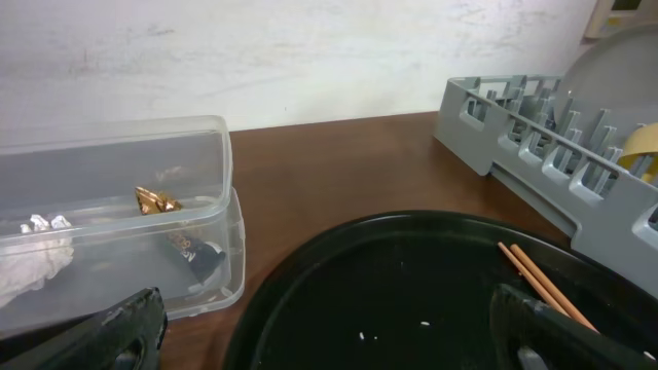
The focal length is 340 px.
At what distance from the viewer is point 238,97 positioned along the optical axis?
58.2 cm

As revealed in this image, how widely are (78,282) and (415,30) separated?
626 mm

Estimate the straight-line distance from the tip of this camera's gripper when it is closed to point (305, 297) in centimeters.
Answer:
21.5

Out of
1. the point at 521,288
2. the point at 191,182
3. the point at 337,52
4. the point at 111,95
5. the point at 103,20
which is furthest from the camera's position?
the point at 337,52

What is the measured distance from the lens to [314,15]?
1.812 feet

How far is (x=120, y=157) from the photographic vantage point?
0.388 m

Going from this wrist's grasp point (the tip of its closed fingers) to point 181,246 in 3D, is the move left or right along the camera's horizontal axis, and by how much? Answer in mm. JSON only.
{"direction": "left", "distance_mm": 110}

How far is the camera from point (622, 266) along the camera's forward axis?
31.3cm

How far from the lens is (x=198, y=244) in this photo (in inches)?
10.01

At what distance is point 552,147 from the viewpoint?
1.267 ft

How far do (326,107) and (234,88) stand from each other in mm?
173

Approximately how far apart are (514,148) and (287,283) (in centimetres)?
34.1

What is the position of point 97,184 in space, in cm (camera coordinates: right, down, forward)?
(-27.8, -0.2, 39.5)

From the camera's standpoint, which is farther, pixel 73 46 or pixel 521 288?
pixel 73 46

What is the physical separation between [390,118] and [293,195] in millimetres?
329

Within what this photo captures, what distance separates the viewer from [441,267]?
33.8 centimetres

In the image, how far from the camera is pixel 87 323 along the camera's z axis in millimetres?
71

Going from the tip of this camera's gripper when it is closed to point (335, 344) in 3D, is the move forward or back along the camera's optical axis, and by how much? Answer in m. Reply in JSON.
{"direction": "forward", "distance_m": 0.169}

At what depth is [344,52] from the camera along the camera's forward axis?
60.0cm

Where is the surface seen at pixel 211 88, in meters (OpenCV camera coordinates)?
(-0.199, -0.164, 0.561)

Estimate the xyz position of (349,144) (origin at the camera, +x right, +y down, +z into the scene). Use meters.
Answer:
(0.034, -0.072, 0.576)

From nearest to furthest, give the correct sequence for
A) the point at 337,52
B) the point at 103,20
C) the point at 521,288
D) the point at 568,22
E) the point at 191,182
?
the point at 521,288 < the point at 191,182 < the point at 103,20 < the point at 337,52 < the point at 568,22

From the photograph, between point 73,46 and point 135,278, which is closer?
point 135,278

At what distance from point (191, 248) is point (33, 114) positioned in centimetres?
44.7

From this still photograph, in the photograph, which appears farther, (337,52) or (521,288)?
(337,52)

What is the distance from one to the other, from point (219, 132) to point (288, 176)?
0.136 m

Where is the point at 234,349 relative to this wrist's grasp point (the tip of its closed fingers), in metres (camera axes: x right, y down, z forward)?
(-0.068, 0.086, 0.147)
